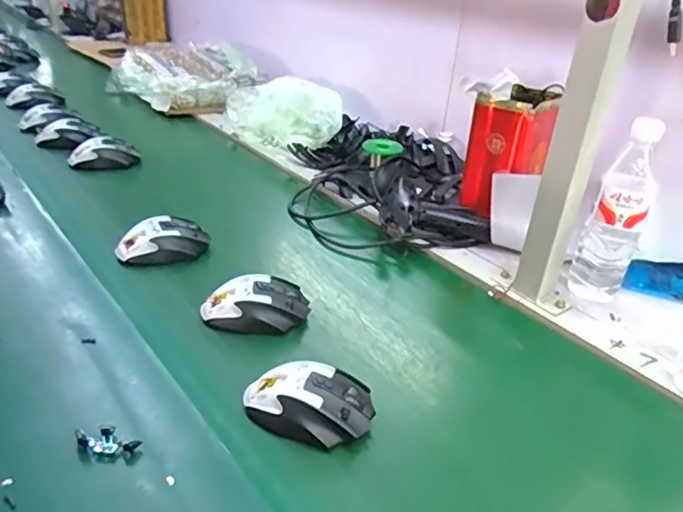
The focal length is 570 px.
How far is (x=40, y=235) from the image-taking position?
76.7cm

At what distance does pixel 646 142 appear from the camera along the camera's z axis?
2.087 feet

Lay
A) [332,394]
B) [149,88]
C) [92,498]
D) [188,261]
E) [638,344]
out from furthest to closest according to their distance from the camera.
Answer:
[149,88] → [188,261] → [638,344] → [332,394] → [92,498]

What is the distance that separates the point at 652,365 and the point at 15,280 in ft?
2.37

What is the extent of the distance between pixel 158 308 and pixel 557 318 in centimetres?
47.1

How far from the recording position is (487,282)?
73.9 cm

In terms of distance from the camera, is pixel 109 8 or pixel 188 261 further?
pixel 109 8

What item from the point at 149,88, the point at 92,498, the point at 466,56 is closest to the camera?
the point at 92,498

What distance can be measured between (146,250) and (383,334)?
0.32m

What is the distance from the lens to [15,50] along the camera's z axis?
1596 millimetres

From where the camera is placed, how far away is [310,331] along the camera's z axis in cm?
64.7

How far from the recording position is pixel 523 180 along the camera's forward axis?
2.466 ft

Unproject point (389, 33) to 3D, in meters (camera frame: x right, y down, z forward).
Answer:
(0.124, -0.580, 1.486)

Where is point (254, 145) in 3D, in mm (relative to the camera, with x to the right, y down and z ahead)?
(-170, -215, 1114)

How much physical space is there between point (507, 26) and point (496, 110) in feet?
0.95

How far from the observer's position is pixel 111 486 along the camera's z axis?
437mm

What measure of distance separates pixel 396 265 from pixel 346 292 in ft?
0.41

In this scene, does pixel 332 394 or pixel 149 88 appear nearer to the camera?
pixel 332 394

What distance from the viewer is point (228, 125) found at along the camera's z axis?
121.2 cm

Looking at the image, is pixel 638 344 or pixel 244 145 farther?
pixel 244 145

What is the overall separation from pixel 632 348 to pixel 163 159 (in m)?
1.03

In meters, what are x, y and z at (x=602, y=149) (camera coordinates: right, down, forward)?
(0.378, -0.155, 0.825)

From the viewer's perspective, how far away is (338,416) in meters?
0.50
